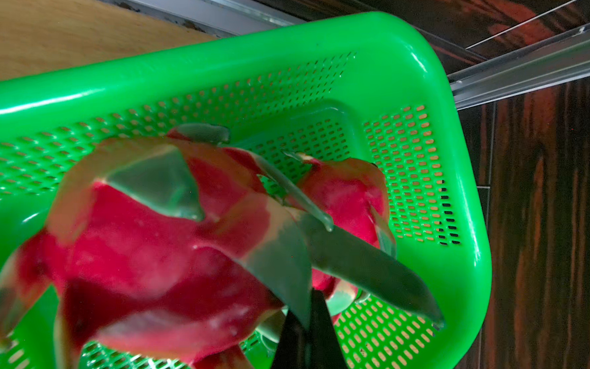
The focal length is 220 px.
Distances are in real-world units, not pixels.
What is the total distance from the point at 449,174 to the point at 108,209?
22.9 cm

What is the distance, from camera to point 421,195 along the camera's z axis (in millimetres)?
216

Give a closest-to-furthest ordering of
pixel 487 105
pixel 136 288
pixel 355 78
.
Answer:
1. pixel 136 288
2. pixel 355 78
3. pixel 487 105

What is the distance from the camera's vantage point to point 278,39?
0.408ft

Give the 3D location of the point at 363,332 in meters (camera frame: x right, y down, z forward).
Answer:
(0.065, 0.131, 0.215)

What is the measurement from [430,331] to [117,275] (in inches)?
9.36

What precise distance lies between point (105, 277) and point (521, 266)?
38.3 cm

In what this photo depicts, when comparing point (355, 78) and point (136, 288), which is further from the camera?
point (355, 78)

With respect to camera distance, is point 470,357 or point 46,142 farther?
point 470,357

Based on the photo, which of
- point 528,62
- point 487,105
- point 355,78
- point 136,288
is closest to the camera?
point 136,288

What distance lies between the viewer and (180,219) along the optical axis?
0.09 m

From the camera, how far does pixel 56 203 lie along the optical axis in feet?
0.33

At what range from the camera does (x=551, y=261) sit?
235 mm

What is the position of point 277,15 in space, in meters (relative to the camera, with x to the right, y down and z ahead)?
(-0.019, -0.166, 0.230)

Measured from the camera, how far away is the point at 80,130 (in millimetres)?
116

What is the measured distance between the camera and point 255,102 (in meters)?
0.17

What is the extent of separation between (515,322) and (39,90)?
1.456 ft

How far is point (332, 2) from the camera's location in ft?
0.71

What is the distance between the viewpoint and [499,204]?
281mm

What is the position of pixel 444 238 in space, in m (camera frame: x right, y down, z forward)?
(0.145, 0.049, 0.213)

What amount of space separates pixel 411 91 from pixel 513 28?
0.14 m

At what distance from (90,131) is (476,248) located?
288mm

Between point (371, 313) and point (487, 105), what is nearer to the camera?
point (371, 313)
